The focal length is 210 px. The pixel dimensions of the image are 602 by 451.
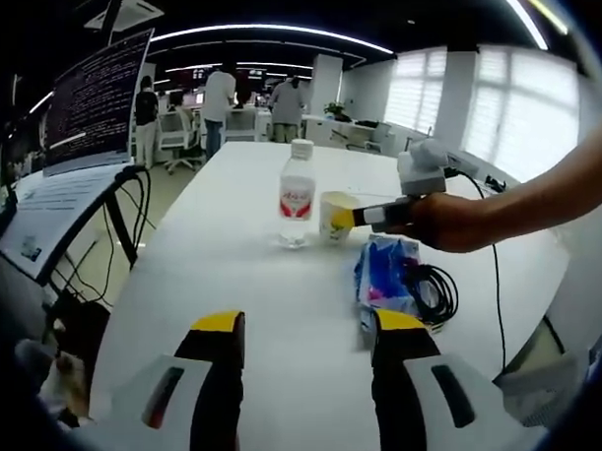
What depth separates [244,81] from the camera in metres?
2.487

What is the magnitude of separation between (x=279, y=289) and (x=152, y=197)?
92.89 inches

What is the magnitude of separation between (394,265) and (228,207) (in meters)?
0.360

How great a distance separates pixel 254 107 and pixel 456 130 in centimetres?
295.9

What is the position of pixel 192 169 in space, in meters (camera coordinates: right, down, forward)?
(-1.553, -0.783, 2.622)

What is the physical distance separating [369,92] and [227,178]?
5.852m

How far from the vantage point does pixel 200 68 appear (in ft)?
7.689

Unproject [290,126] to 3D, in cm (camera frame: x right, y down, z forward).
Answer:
(-16.3, -141.2, 275.0)

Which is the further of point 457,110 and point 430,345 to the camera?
point 457,110

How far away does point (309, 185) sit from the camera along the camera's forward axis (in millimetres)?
302

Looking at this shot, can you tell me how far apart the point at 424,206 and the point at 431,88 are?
4.134 m

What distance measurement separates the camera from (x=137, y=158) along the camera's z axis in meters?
2.354

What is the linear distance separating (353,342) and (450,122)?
11.803ft

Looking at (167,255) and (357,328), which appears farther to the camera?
(167,255)

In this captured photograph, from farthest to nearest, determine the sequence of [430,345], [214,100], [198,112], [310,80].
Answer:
[310,80]
[198,112]
[214,100]
[430,345]

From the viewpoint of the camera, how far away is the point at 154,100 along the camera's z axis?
2.045m

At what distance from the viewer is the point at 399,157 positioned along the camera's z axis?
0.865 ft

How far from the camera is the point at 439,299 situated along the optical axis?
26.6cm

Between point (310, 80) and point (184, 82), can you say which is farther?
point (310, 80)

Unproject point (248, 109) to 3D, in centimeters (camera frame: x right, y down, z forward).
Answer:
(-65.3, -141.6, 223.0)

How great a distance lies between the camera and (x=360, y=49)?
382.5cm

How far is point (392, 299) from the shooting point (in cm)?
23.4

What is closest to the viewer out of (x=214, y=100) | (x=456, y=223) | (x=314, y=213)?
(x=456, y=223)
